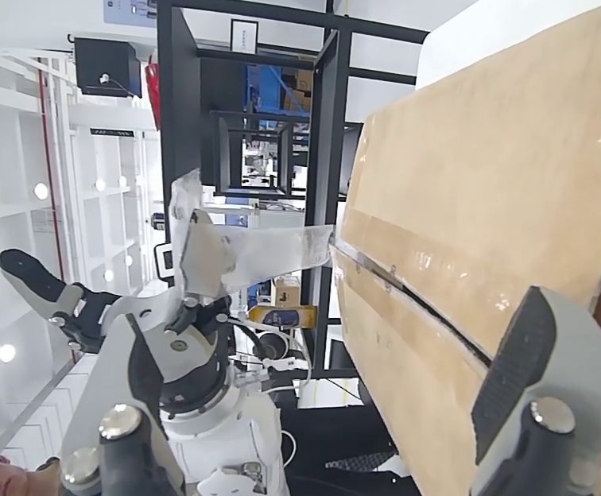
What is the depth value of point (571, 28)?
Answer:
approximately 0.116 meters
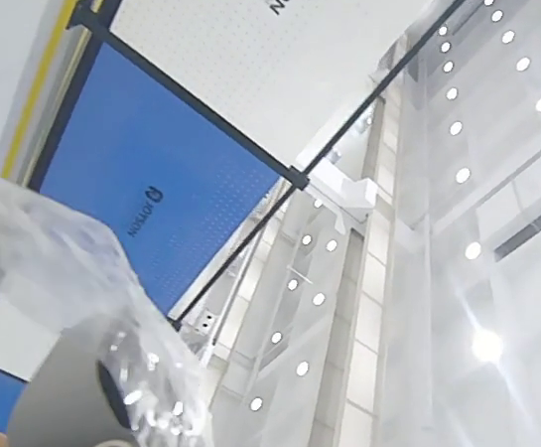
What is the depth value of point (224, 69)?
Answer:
approximately 2.376 meters
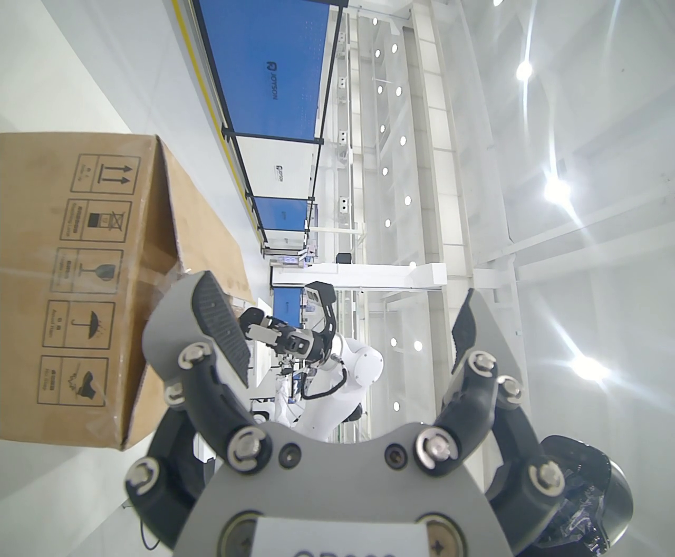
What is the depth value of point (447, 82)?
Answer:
approximately 5.288 meters
